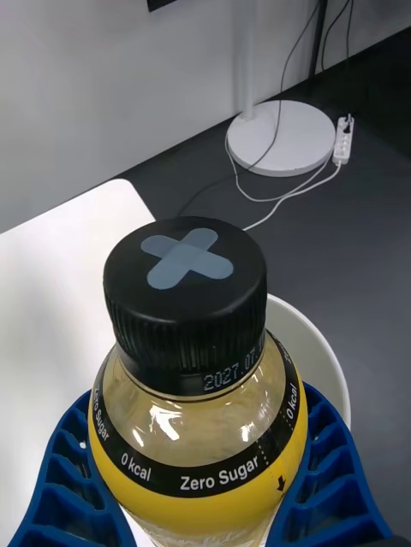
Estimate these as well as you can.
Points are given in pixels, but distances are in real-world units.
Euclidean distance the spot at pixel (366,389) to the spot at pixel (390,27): 2.31 m
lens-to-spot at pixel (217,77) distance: 1.70 m
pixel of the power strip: (343,142)
